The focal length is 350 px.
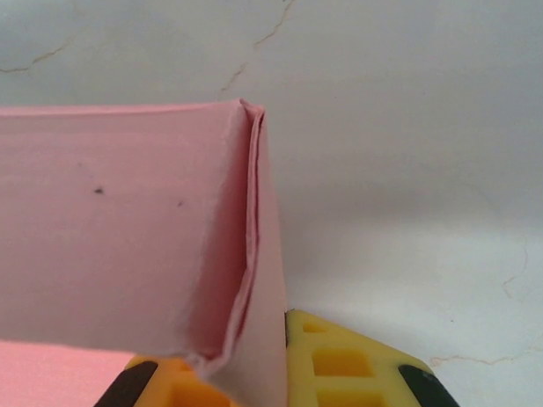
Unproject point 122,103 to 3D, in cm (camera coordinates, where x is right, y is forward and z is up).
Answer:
(-8.7, 20.0, 5.8)

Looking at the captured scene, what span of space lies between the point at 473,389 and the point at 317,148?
0.125 metres

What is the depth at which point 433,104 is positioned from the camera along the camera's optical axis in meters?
0.150

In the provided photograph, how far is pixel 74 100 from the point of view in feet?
0.694

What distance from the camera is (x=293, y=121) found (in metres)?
0.169

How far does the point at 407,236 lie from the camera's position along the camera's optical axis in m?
0.153

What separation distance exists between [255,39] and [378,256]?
4.85 inches

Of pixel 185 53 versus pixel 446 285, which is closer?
pixel 446 285

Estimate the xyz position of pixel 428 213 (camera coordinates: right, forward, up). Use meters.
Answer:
(0.069, 0.151, -0.004)

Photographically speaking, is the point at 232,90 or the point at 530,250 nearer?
the point at 530,250

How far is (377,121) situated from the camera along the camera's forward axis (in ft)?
0.516

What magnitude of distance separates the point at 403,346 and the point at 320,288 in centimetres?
4.4

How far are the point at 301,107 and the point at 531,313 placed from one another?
0.132 m

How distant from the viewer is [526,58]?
0.458 feet

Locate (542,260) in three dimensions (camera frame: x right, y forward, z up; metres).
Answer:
(0.109, 0.138, -0.023)

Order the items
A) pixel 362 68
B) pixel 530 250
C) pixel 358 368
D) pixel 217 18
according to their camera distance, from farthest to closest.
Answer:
pixel 217 18 > pixel 362 68 > pixel 530 250 > pixel 358 368

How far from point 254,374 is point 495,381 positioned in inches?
5.28

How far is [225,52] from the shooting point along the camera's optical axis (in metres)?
0.181

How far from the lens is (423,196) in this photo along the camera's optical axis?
0.496ft

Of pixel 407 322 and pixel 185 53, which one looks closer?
pixel 407 322

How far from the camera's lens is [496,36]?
0.143 meters

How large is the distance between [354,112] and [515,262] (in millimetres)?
93

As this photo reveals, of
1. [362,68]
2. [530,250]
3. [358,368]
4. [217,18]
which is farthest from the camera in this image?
[217,18]
